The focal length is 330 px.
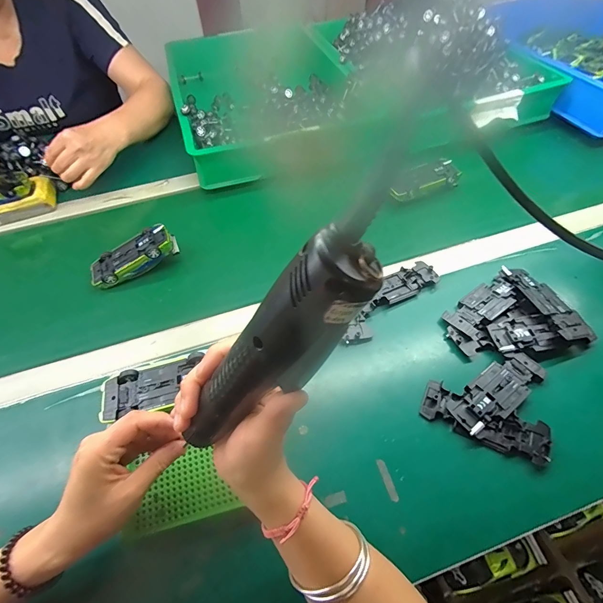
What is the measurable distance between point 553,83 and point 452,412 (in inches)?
27.15

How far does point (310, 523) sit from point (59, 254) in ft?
2.350

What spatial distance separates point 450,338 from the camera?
1.394ft

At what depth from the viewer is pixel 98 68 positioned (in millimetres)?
726

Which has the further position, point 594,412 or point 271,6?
point 271,6

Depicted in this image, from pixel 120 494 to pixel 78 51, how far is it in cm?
83.4

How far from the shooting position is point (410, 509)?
326mm

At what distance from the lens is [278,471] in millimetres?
226

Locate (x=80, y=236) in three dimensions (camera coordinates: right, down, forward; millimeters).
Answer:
(-429, -126, 642)

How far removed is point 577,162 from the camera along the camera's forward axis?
0.702m

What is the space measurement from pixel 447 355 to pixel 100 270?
0.504 m

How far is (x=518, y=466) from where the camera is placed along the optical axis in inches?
13.45

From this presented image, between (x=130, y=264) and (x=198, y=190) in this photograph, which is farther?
(x=198, y=190)

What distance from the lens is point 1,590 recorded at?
0.244 metres

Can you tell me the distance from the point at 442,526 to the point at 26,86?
1123mm

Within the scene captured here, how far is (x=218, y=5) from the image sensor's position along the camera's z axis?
1.310 m

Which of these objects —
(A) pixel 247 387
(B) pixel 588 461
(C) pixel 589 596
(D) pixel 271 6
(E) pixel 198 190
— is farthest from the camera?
(D) pixel 271 6

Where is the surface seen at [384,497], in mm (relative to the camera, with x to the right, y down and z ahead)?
(84, 199, 337)

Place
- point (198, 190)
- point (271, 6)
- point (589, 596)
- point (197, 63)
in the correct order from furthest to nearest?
point (271, 6)
point (197, 63)
point (198, 190)
point (589, 596)

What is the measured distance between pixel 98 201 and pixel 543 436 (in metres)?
0.759

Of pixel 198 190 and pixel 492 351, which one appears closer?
pixel 492 351

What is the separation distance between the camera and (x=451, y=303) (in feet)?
1.523

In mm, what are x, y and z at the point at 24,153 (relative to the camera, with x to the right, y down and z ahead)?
(-541, -289, 647)
